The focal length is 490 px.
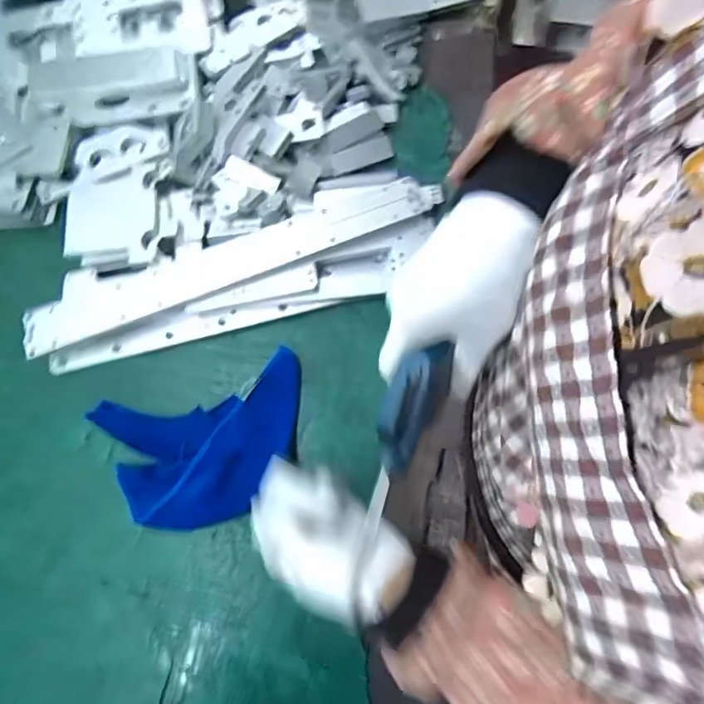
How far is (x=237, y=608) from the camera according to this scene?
472 millimetres

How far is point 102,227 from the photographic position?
21.58 inches

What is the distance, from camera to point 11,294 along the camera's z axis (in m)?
0.594

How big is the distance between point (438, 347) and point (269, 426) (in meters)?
0.265

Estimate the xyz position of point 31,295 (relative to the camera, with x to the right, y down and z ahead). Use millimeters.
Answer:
(-381, -67, 586)

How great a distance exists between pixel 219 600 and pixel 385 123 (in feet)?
1.865

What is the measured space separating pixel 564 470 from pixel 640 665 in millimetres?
73

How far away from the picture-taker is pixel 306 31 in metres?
0.659

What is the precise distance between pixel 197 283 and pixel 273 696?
1.342 ft

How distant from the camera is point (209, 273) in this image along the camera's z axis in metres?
0.544

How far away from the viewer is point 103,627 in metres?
0.467

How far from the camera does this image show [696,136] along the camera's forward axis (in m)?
0.175

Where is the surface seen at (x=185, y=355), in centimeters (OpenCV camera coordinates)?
(-18.5, 0.4, 54.8)

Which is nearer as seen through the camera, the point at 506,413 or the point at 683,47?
the point at 683,47

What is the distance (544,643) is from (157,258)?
0.494m

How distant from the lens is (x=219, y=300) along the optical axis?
0.535 metres

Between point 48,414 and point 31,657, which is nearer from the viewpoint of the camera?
point 31,657

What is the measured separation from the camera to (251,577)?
0.482 metres

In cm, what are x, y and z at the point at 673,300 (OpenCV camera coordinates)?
(11.7, -1.9, 18.0)

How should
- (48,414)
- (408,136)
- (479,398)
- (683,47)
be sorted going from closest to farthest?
(683,47), (479,398), (48,414), (408,136)

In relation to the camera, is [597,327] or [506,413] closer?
[597,327]

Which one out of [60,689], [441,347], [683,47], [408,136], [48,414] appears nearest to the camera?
[683,47]

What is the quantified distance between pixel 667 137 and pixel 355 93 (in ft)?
1.713
